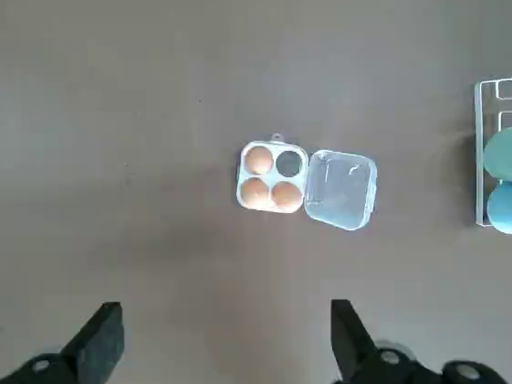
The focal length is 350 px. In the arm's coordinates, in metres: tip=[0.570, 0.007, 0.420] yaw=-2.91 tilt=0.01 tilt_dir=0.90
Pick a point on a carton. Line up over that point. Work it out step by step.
Carton: pixel (305, 186)
Where the gripper would land: (246, 184)
Error right in the picture ≈ 0.089 m
Error up in the picture ≈ -0.003 m
Picture right, in the arm's axes = (cos(yaw), sin(yaw)) = (cos(-2.91), sin(-2.91)) = (-0.973, -0.230)
Picture up, in the arm's axes = (-sin(yaw), cos(yaw)) = (0.230, -0.973)
Move = error right × picture right + error up × picture up = 0.089 × (-0.973, -0.230) + (-0.003) × (0.230, -0.973) = (-0.087, -0.018) m
New position = tip + move = (0.570, 0.007) + (-0.087, -0.018) = (0.483, -0.011) m
Distance to move = √((-0.087)² + (-0.018)²) = 0.089 m
Already lined up (within 0.02 m)? 0.089 ≥ 0.02, so no
